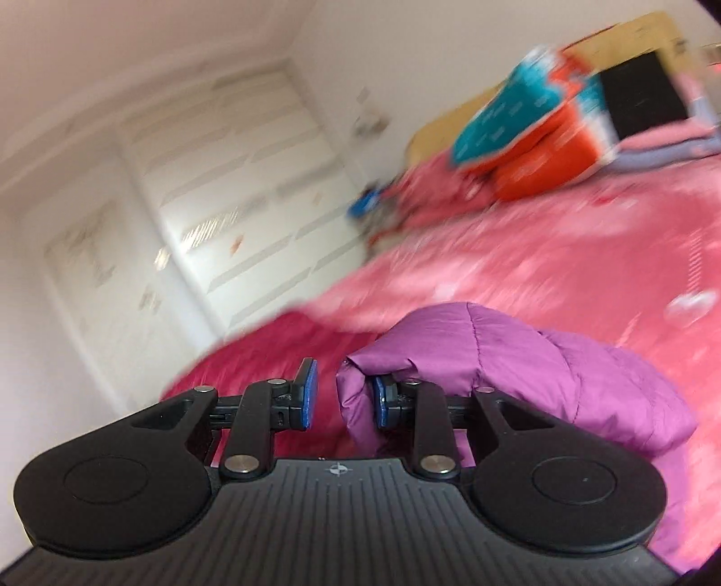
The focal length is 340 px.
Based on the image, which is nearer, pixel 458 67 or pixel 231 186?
pixel 458 67

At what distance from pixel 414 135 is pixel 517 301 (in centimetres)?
166.1

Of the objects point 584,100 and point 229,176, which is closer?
point 584,100

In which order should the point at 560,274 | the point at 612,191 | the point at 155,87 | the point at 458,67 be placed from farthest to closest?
the point at 155,87, the point at 458,67, the point at 612,191, the point at 560,274

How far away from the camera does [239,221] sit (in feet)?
7.131

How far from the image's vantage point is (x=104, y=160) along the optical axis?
1.843 metres

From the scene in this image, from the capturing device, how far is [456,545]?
0.132 feet

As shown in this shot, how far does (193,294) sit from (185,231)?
48.2 cm

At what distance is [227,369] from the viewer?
0.439 m

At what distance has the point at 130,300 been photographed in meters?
2.099

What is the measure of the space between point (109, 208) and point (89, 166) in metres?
0.397

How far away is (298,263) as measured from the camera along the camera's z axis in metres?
2.335

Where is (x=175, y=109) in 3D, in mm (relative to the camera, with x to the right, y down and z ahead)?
(-1369, -1398, 1987)

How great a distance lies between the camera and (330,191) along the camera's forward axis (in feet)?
8.156

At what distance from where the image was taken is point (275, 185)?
7.560 ft

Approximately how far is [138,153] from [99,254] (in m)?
0.824

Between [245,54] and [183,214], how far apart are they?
4.733 ft

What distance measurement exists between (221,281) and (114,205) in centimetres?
111.0

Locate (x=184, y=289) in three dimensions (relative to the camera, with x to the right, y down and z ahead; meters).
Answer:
(-1.255, -0.021, 2.240)

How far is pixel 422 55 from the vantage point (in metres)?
1.496

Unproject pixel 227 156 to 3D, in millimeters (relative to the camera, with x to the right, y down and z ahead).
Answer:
(-926, -993, 2160)

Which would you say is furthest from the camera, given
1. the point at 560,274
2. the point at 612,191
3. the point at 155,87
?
the point at 155,87

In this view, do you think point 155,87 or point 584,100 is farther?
point 155,87
